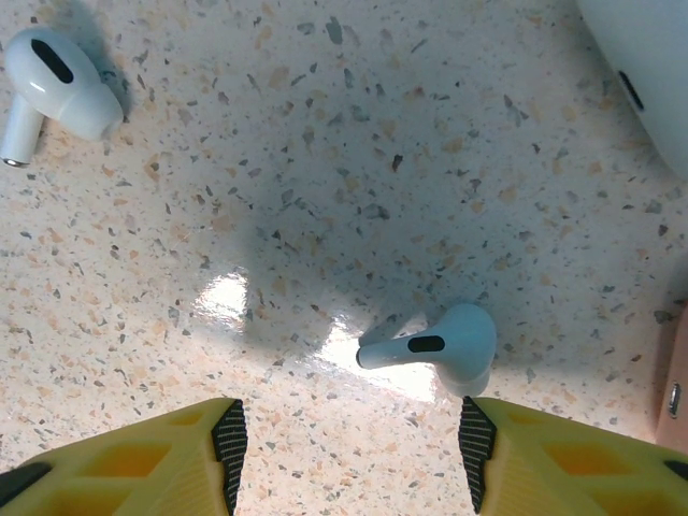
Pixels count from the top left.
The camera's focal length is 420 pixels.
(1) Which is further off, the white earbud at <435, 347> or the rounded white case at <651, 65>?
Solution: the white earbud
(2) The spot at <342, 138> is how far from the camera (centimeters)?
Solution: 9.2 cm
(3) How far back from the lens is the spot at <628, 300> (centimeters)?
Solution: 9.6 cm
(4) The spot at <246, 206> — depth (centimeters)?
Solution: 9.9 cm
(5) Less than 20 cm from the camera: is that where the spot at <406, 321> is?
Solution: yes
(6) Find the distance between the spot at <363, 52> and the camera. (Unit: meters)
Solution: 0.086 m
